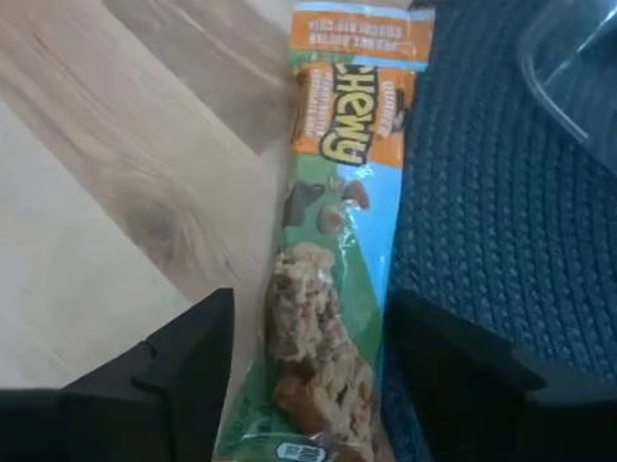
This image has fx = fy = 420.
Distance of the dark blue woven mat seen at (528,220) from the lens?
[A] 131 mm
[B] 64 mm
[A]
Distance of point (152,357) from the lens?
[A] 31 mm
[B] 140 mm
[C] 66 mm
[C]
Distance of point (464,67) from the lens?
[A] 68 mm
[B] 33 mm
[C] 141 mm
[C]
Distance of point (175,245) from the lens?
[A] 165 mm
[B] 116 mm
[B]
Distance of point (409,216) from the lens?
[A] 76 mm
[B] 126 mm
[B]
